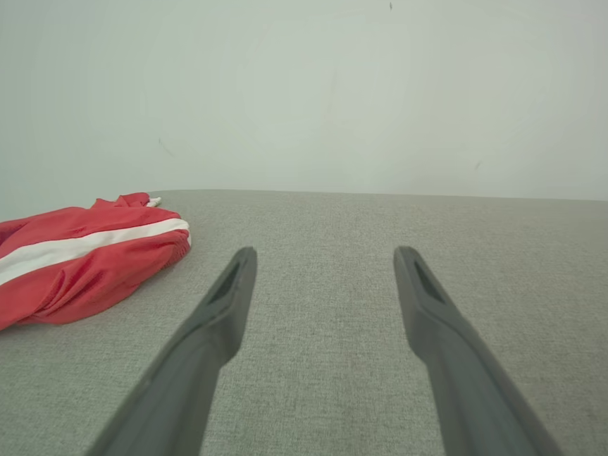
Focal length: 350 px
Question: I'm trying to tell which is farther from the camera, pixel (104, 235) or pixel (25, 27). Tell me briefly.
Answer: My answer is pixel (25, 27).

Question: Where in the image do you see a crumpled garment, and how far from the camera (in cm)?
Answer: (46, 261), 27.3 centimeters

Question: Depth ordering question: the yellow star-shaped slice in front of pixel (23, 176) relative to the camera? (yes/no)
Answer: I don't see any yellow star-shaped slice in this image.

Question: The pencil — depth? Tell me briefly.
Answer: I don't see the pencil anywhere in the frame.

Question: Quick one: depth of pixel (261, 445)? Tell me briefly.
Answer: 18.5 centimeters or so.

